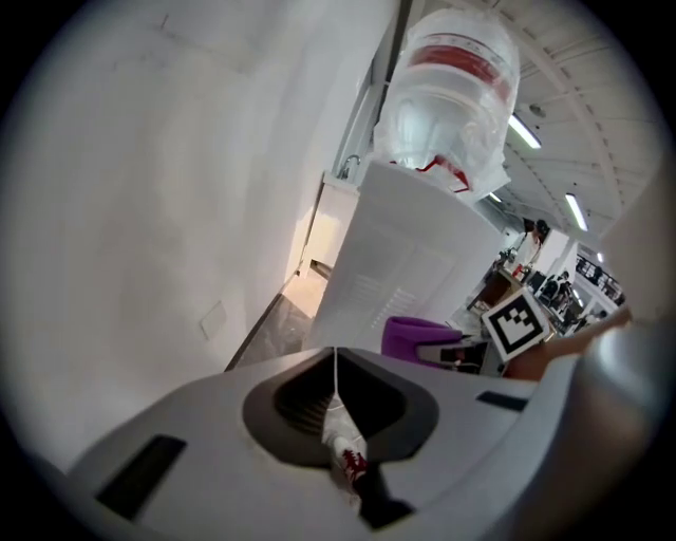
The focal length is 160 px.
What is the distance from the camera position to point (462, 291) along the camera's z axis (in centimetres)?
25.9

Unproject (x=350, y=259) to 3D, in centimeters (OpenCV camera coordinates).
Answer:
(2.2, -1.9, 26.8)

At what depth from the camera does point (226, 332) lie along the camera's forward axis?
0.447m

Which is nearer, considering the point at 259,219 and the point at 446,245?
the point at 446,245

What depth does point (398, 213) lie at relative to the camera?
0.218m

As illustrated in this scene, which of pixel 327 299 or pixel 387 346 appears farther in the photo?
pixel 327 299

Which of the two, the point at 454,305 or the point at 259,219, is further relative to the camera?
the point at 259,219

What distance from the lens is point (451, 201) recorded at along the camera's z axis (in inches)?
7.61

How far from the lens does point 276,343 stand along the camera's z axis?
29.57 inches

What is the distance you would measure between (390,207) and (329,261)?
40.08 inches

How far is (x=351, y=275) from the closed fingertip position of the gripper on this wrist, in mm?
181

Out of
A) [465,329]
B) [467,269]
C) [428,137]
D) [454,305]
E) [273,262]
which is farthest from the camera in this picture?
[465,329]

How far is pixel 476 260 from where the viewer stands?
0.740 ft

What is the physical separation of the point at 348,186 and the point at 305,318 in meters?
0.854

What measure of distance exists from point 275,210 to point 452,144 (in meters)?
0.522

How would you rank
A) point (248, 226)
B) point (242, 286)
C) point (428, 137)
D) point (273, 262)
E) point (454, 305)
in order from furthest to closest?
point (273, 262)
point (242, 286)
point (248, 226)
point (454, 305)
point (428, 137)

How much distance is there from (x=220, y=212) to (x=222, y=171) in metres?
0.083

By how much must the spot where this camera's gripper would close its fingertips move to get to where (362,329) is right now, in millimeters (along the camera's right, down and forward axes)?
(50, 80, 238)

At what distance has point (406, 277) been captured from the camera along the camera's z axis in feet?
0.875

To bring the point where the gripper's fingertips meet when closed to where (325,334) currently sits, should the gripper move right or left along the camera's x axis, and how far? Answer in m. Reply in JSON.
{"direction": "left", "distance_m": 0.036}

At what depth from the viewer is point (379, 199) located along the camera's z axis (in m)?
0.213

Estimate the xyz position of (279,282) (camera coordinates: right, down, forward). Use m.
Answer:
(-0.335, 0.071, 0.892)

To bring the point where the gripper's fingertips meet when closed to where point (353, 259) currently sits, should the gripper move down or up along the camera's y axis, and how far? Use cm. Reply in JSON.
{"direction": "up", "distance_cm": 7.2}

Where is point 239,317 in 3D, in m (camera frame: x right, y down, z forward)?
(-0.357, 0.172, 0.515)

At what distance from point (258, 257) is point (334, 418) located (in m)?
0.737

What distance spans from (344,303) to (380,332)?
113 millimetres

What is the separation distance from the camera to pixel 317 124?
501 millimetres
